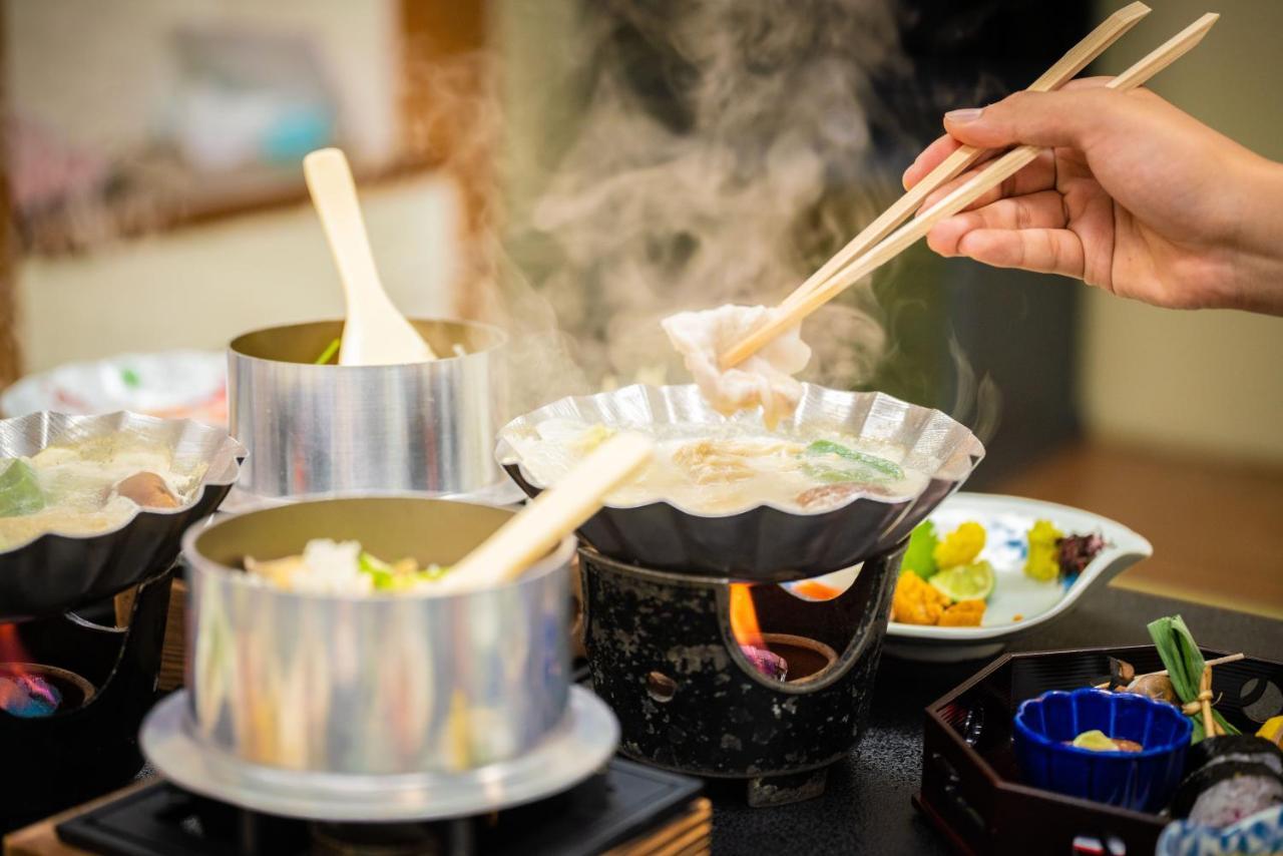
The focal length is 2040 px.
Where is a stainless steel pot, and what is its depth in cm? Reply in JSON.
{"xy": [372, 647], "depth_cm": 63.9}
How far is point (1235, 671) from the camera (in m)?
0.84
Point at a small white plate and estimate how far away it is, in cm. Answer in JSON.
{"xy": [1013, 577], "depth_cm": 105.7}
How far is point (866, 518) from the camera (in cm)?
76.5
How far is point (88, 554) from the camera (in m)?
0.73
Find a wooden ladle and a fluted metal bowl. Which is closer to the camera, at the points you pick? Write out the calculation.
Wooden ladle: pixel (360, 270), depth ≈ 97.1 cm
Fluted metal bowl: pixel (765, 522), depth ≈ 75.2 cm
Depths: 75.2 < 97.1
Closer to the camera: fluted metal bowl
